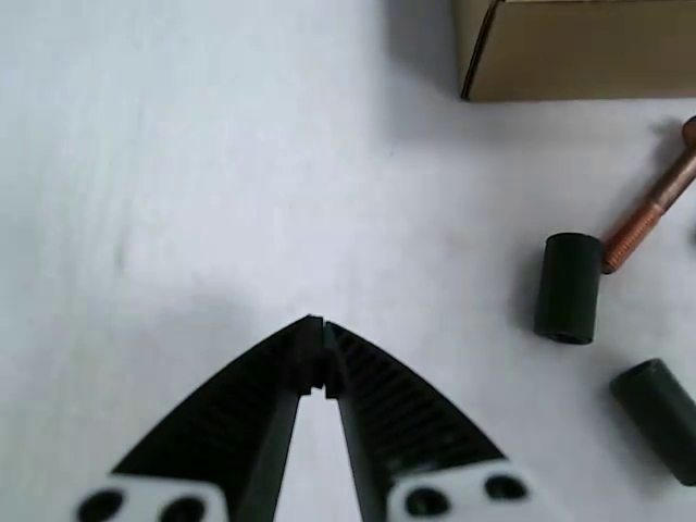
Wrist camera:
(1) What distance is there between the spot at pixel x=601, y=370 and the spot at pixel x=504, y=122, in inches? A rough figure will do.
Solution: 4 inches
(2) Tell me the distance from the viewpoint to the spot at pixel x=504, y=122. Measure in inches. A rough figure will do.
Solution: 8 inches
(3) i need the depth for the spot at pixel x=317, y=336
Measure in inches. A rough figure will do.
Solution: 5 inches
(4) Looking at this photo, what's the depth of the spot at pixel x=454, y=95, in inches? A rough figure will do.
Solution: 8 inches
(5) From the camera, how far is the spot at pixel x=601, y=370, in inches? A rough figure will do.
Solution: 6 inches
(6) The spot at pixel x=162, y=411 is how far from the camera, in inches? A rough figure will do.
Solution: 6 inches
